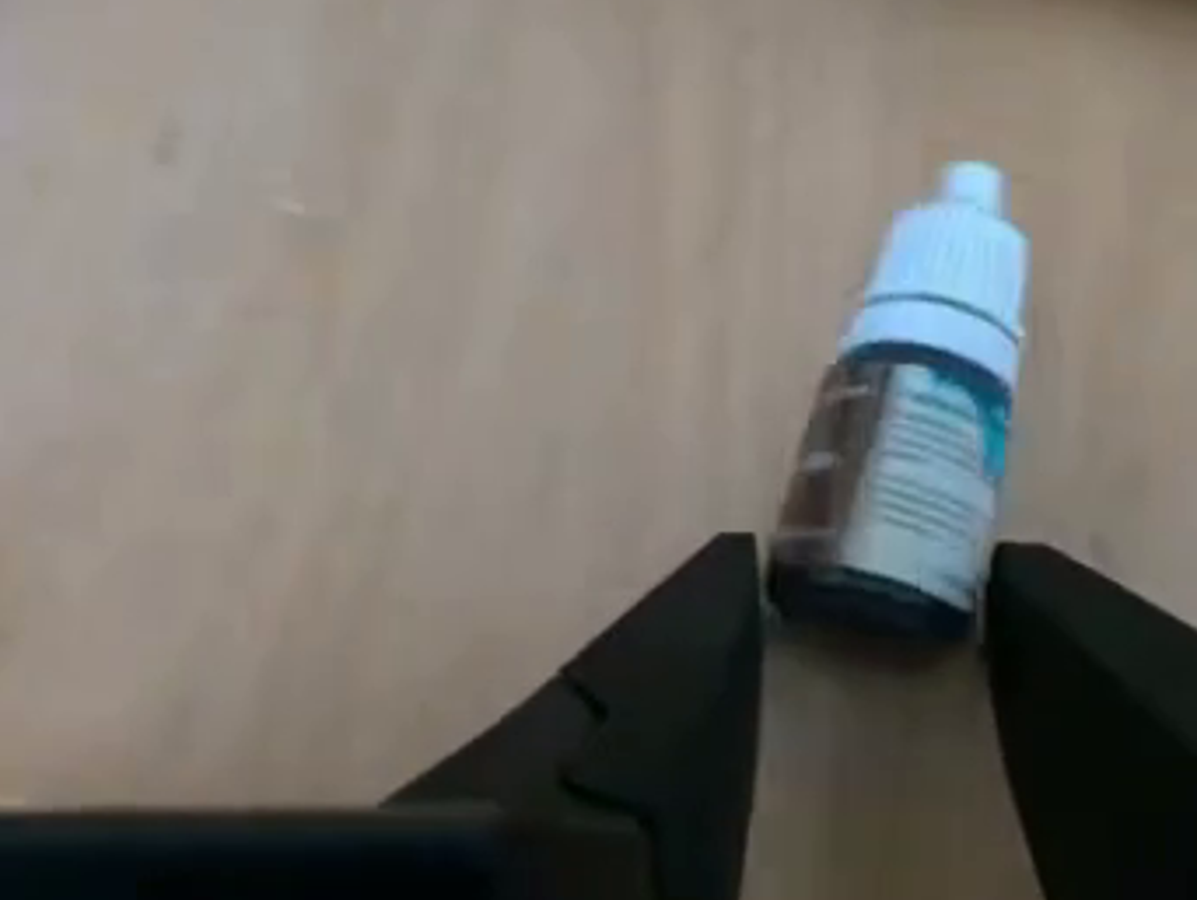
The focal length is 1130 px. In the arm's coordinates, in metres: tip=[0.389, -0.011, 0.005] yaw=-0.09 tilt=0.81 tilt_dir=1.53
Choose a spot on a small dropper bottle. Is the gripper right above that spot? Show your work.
Small dropper bottle: pixel (911, 464)
Where the gripper would land: (867, 575)
Offset right in the picture ≈ 0.004 m
Offset up in the picture ≈ 0.005 m
Picture right, in the arm's axes = (cos(yaw), sin(yaw)) = (cos(-0.09), sin(-0.09)) = (0.996, -0.090)
Picture up, in the arm's axes = (-sin(yaw), cos(yaw)) = (0.090, 0.996)
Move = offset right · picture right + offset up · picture up = 0.004 · (0.996, -0.090) + 0.005 · (0.090, 0.996) = (0.004, 0.005) m
Target = tip + move = (0.389, -0.011) + (0.004, 0.005) = (0.393, -0.006) m
Length of the move = √(0.004² + 0.005²) = 0.006 m
Lined up (within 0.02 m)? 0.006 < 0.02, so yes
